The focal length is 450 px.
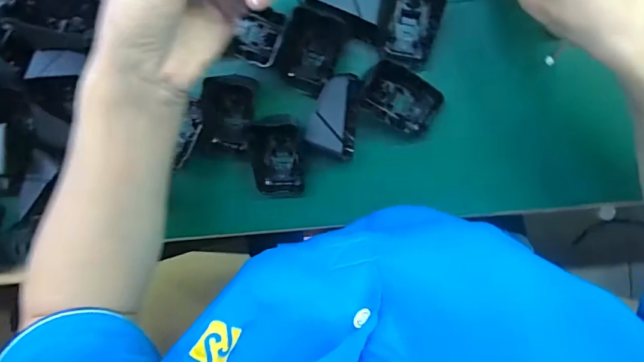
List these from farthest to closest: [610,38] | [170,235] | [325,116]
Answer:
[170,235] > [325,116] > [610,38]

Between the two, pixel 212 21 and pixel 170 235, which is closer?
pixel 212 21

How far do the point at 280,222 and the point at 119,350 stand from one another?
17.7cm

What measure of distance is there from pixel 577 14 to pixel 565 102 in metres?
0.10

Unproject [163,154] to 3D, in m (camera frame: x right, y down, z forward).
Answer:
(-0.106, -0.018, 0.300)

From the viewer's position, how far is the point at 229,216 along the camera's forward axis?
0.41 m

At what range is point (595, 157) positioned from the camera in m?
0.36

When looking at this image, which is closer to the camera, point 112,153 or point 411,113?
point 112,153

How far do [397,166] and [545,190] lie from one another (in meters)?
0.13

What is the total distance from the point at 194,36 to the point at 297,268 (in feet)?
0.49

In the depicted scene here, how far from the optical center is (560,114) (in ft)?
1.19

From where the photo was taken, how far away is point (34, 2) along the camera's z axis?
350 mm

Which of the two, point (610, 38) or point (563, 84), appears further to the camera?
point (563, 84)

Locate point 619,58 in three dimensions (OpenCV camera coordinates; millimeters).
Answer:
(179, -74, 268)

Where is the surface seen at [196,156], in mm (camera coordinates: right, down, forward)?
(-112, -22, 399)

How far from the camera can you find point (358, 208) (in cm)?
40.2

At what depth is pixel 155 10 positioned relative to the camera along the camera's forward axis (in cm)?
22.7

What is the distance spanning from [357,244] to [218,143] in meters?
0.19

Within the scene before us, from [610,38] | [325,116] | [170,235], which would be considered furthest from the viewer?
[170,235]

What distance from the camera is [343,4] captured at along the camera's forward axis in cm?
33.1

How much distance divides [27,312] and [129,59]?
20.6 centimetres

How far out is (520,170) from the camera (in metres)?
0.39

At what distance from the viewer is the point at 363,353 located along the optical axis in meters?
0.20
